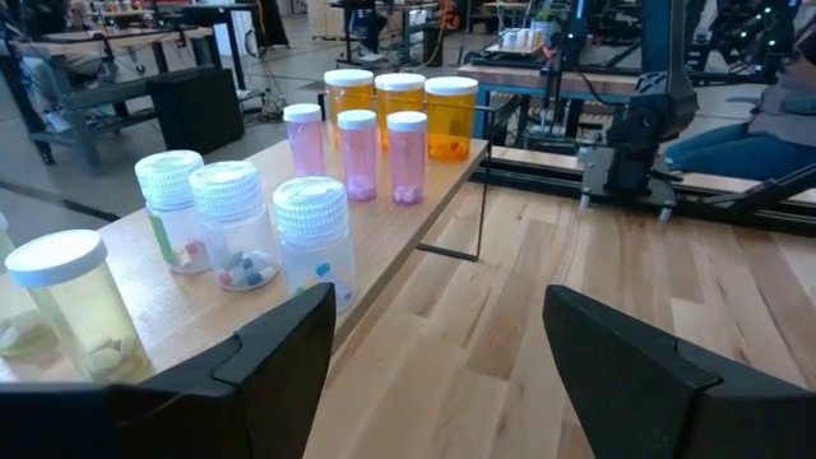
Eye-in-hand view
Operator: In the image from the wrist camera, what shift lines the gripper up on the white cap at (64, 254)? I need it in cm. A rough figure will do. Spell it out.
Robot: Thirteen centimetres left and zero centimetres up.
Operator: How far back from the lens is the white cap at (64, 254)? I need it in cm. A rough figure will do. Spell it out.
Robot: Fourteen centimetres.
